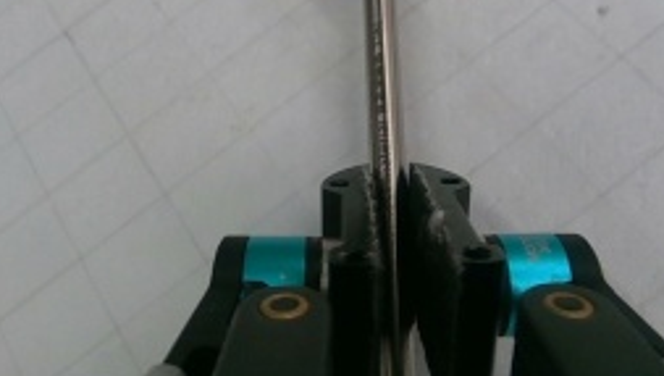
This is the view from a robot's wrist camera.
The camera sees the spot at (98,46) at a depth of 15 centimeters.
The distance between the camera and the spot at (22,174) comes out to 14 centimeters.
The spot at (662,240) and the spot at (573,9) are 5 centimeters apart.
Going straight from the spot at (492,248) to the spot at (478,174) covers 5 centimeters.
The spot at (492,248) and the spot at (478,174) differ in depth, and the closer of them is the spot at (492,248).
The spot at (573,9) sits 12 centimeters from the camera.
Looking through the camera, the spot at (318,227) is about 12 centimeters away.
